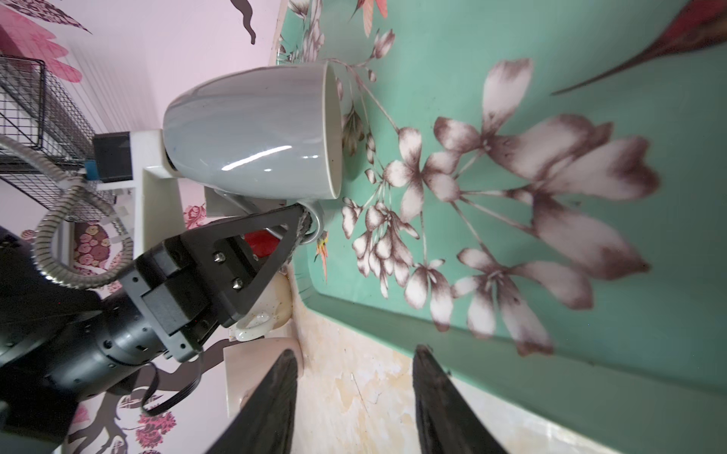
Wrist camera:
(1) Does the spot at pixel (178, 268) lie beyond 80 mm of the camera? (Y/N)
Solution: Y.
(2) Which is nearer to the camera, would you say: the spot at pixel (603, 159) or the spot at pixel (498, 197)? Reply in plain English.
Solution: Of the spot at pixel (498, 197) and the spot at pixel (603, 159), the one nearer the lens is the spot at pixel (603, 159).
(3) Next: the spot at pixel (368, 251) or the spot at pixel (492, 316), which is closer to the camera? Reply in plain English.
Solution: Weighing the spot at pixel (368, 251) against the spot at pixel (492, 316) for camera distance, the nearer is the spot at pixel (492, 316).
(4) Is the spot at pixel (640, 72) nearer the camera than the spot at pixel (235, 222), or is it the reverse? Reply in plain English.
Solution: Of the spot at pixel (640, 72) and the spot at pixel (235, 222), nearest the camera position is the spot at pixel (640, 72).
